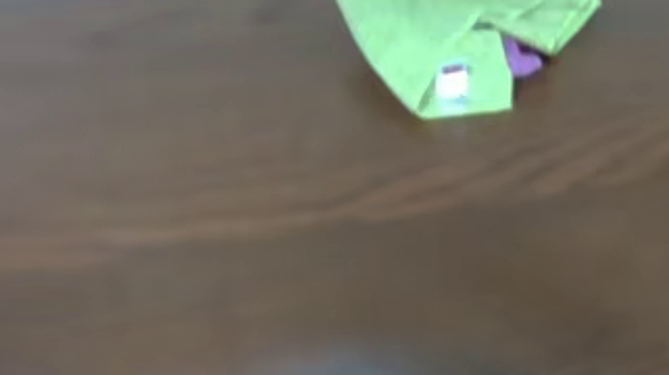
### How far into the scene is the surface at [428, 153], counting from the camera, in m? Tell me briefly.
The surface at [428, 153] sits 0.47 metres from the camera.

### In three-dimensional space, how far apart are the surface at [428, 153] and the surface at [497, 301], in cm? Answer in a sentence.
The actual distance between the surface at [428, 153] and the surface at [497, 301] is close to 13 centimetres.

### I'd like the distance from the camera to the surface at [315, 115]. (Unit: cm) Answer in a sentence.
In camera coordinates, the surface at [315, 115] has a depth of 51 centimetres.

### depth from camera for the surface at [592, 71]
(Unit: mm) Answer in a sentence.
In camera coordinates, the surface at [592, 71] has a depth of 523 millimetres.

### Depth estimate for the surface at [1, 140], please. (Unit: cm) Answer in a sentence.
The camera sees the surface at [1, 140] at a depth of 52 centimetres.

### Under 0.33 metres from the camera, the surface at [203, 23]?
no

